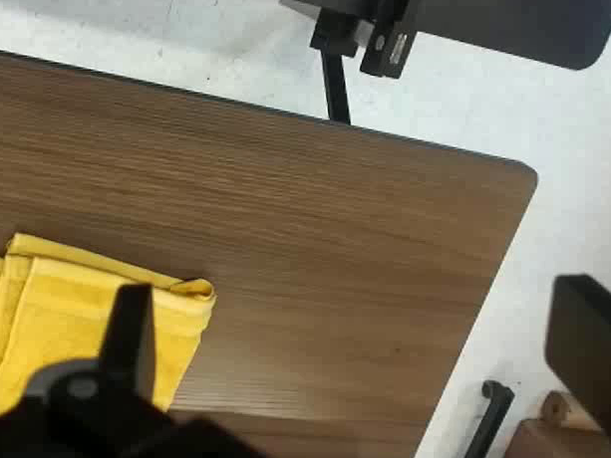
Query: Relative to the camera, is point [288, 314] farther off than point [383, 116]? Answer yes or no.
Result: No.
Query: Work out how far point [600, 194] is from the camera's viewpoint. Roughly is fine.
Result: Approx. 151cm.
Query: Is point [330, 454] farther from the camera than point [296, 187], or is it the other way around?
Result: Point [330, 454].
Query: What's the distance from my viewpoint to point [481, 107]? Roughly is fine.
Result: Approx. 135cm.
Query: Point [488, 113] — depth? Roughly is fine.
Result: Approx. 136cm.
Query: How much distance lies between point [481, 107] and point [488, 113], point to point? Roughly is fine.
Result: Approx. 2cm.
